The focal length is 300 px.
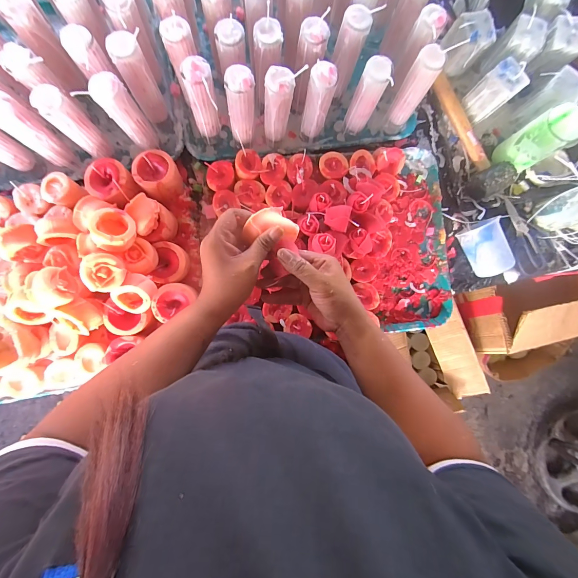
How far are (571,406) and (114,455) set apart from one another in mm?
1771

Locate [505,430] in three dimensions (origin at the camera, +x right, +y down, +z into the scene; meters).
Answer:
(0.950, 0.621, 1.319)

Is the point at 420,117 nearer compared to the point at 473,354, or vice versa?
the point at 420,117

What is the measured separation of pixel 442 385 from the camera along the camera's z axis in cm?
93.7

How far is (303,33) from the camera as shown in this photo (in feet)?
1.392

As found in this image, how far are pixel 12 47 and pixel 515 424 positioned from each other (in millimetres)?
1878

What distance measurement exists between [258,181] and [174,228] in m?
0.168

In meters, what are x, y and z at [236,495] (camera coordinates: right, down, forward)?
(-0.028, 0.109, 0.160)

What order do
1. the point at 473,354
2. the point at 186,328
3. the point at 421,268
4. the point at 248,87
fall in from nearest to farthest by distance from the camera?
the point at 186,328, the point at 248,87, the point at 421,268, the point at 473,354

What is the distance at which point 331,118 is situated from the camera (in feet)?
1.922

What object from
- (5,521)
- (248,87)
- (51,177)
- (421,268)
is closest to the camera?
(5,521)

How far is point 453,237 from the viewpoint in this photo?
23.34 inches

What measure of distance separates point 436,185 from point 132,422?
2.026ft

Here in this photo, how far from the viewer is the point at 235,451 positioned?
178 millimetres

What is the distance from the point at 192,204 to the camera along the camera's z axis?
544 mm

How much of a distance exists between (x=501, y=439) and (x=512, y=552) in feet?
4.886

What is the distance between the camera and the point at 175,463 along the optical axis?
0.548 ft

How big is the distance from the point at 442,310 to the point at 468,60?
1.501 ft

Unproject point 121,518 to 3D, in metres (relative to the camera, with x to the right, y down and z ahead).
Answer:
(-0.081, 0.111, 0.145)

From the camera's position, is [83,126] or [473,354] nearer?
[83,126]

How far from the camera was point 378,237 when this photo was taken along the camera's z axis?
1.765 feet

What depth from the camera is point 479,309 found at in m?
0.852

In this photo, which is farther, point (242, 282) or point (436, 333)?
point (436, 333)
